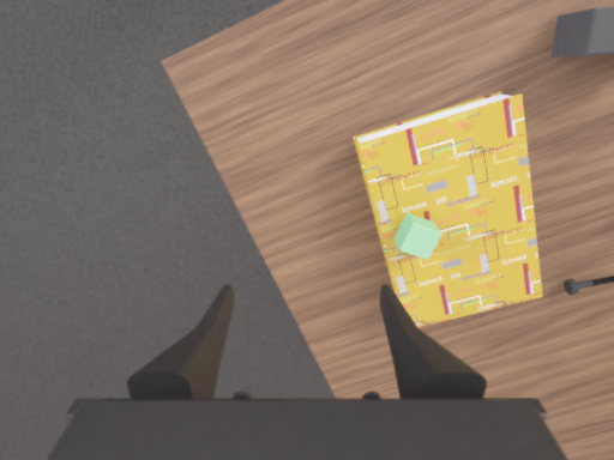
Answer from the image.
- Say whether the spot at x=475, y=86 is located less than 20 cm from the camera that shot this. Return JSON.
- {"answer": false}
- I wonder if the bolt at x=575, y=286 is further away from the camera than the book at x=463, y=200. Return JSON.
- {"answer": true}
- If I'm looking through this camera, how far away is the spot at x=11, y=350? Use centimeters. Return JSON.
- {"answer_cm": 156.4}
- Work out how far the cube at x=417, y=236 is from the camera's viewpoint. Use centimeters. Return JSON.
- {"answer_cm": 29.1}
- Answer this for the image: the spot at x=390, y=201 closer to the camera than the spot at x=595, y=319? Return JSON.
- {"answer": true}
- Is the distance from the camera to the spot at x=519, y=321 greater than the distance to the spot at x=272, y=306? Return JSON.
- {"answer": false}
